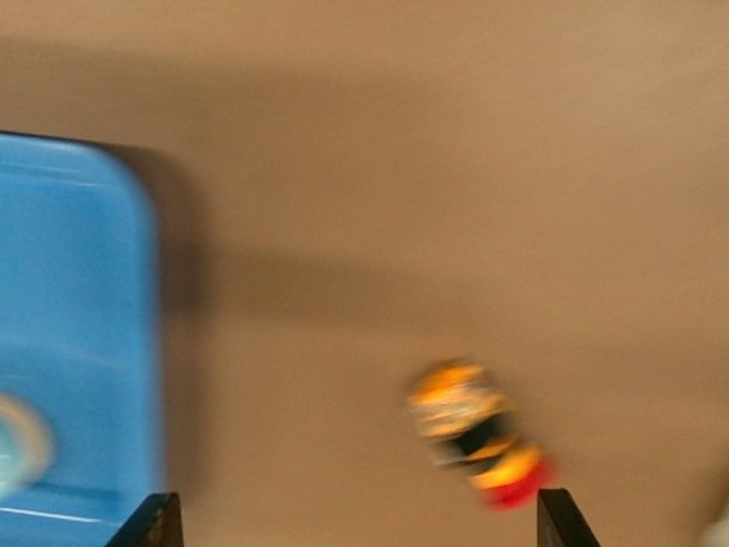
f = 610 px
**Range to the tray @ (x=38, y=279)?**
About 33 cm

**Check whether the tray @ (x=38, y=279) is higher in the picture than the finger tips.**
Yes

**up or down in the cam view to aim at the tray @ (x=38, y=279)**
Up

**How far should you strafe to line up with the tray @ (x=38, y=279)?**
Left by 18 cm

